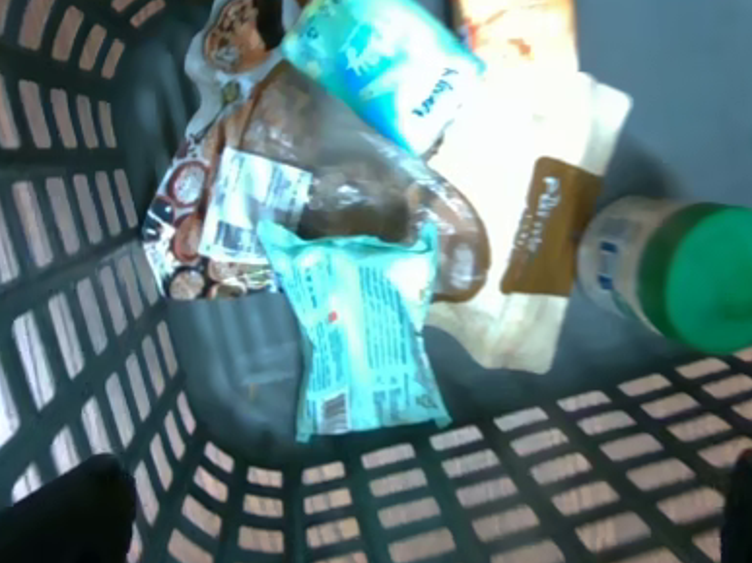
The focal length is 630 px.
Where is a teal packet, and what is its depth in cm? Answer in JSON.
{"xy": [362, 323], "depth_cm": 27.9}
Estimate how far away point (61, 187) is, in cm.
20.9
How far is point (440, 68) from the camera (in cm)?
26.2
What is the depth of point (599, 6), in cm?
32.7
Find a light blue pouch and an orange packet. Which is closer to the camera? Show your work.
Light blue pouch: at (393, 61), depth: about 25.9 cm
Orange packet: at (513, 4), depth: about 29.1 cm
Comparison: 25.9 < 29.1
Closer to the camera: light blue pouch
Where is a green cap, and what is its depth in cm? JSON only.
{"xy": [704, 270], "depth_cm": 27.0}
